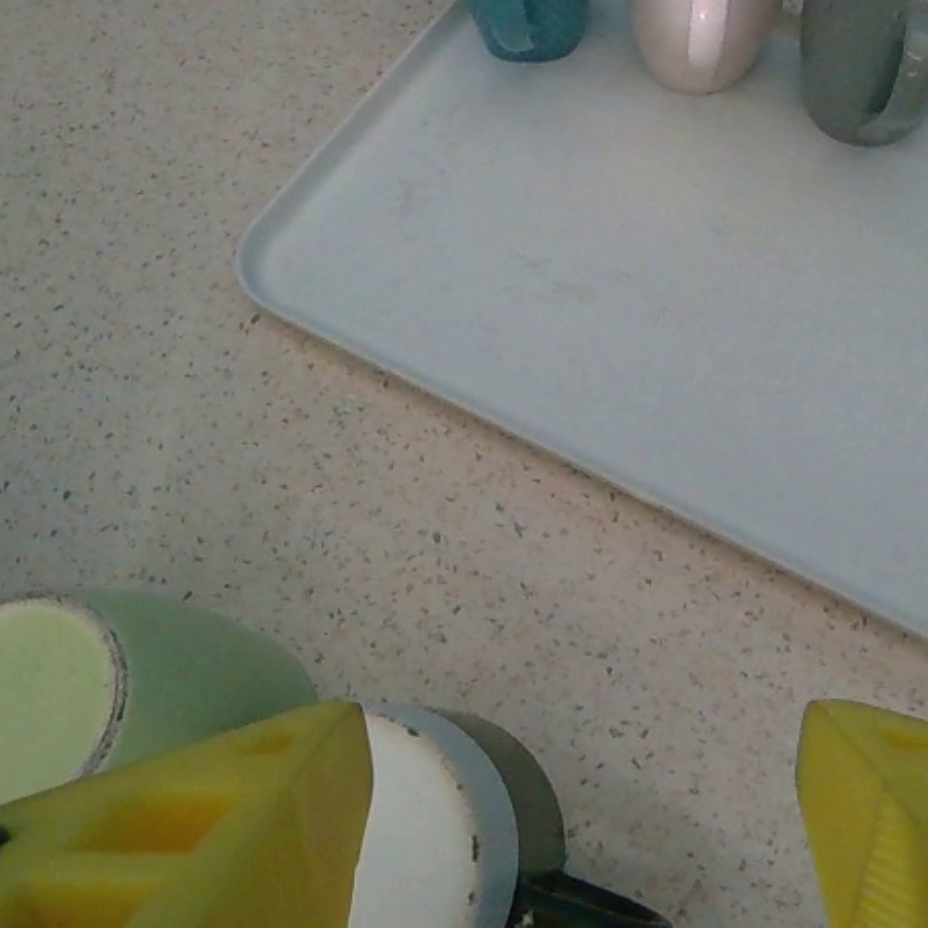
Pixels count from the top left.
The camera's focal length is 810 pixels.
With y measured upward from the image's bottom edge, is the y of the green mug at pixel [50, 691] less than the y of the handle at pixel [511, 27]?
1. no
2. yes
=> 2.
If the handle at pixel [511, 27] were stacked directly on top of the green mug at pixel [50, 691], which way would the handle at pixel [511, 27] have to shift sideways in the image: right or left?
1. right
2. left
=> 2.
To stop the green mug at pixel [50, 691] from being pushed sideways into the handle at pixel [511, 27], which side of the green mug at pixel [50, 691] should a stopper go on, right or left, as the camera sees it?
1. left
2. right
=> 2.
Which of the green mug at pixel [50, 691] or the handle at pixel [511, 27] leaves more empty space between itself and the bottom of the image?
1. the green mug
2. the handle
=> 2.
